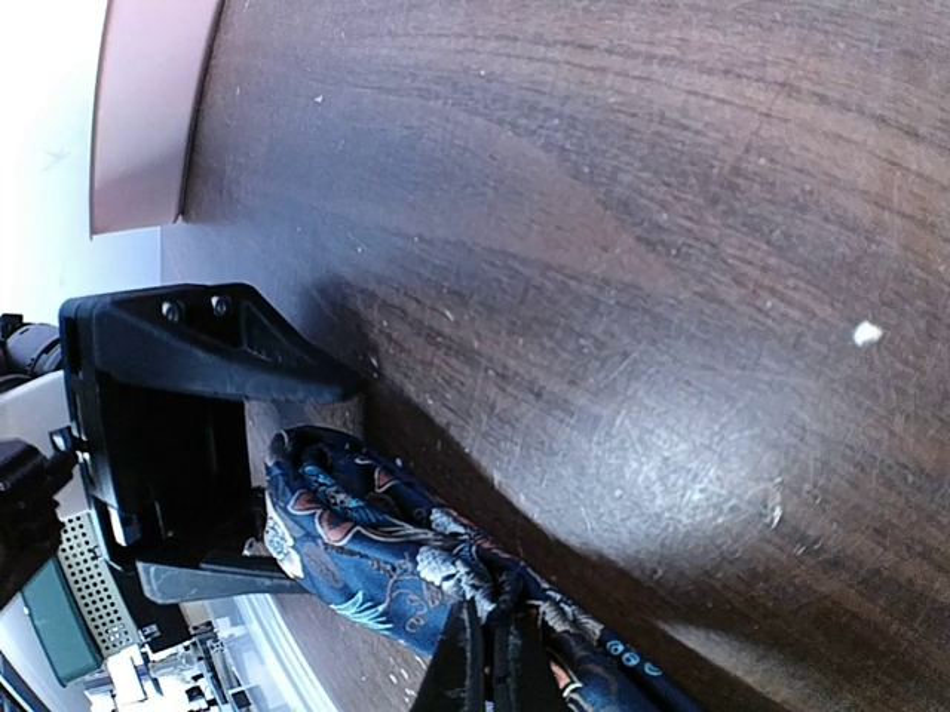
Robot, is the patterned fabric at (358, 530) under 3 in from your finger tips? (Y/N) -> Y.
